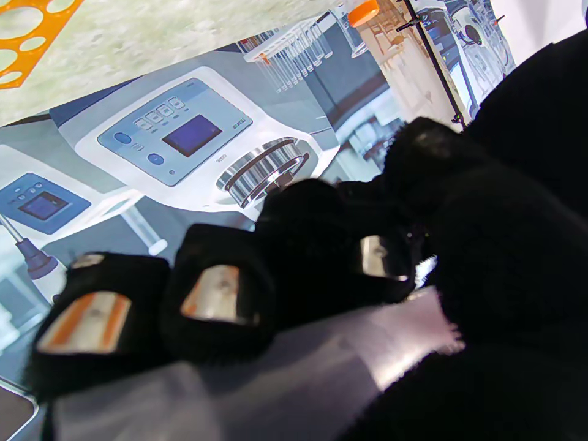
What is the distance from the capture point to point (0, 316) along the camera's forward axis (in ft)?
1.453

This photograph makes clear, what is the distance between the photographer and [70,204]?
1.748 ft

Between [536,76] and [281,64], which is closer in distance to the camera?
[536,76]

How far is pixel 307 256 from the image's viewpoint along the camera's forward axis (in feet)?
0.261

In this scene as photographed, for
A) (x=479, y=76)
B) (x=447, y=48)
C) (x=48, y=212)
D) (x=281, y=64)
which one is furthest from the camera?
(x=479, y=76)

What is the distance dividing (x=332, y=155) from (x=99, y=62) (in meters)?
0.784

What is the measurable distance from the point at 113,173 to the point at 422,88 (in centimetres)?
255.1

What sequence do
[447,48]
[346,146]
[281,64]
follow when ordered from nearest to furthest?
[281,64] < [346,146] < [447,48]

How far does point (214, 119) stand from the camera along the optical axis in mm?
785

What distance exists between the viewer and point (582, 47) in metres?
0.166

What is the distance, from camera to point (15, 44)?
0.187 meters

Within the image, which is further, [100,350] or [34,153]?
[34,153]

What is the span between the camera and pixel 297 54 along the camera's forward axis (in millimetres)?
1107

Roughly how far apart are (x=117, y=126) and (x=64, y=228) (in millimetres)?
224

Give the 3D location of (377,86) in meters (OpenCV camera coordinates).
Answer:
(0.294, -0.477, 1.216)

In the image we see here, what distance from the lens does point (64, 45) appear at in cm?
31.3

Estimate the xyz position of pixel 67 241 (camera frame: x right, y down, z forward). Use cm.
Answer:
(-37.1, 3.5, 51.7)

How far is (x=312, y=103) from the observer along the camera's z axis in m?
1.097

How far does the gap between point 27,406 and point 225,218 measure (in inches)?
17.94

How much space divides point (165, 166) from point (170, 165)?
0.012 metres

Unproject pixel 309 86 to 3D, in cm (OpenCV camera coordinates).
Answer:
(5.0, -44.3, 111.8)

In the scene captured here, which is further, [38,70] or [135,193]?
[135,193]

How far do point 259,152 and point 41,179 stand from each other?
0.485 metres
